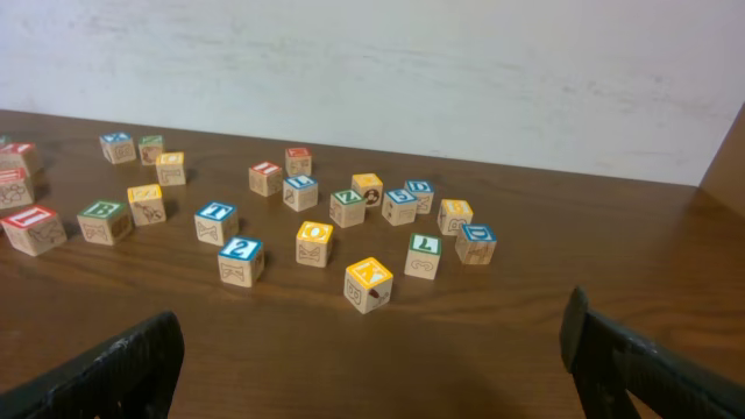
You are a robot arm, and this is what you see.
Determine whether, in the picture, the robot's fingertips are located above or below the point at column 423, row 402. The robot's fingertips appear above the point at column 423, row 402 in the picture.
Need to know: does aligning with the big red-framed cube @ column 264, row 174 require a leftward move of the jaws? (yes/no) yes
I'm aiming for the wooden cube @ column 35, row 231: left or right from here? Left, judging by the image.
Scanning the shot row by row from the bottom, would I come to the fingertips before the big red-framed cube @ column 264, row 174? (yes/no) Yes.
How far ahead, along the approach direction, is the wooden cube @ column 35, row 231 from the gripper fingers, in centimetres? About 21.6 centimetres.
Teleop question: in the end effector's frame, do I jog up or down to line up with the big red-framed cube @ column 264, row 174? Shift down.
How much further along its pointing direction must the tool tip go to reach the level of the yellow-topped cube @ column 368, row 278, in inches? 7.3 inches from the fingertips.
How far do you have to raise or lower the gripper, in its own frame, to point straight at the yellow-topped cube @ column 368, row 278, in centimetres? Move the gripper 11.0 centimetres down.
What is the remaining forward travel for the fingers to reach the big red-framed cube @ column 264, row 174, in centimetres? Roughly 35.1 centimetres ahead of the tips.
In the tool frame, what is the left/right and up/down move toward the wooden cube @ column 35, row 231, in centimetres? You'd move 29.4 centimetres left and 8.3 centimetres down.
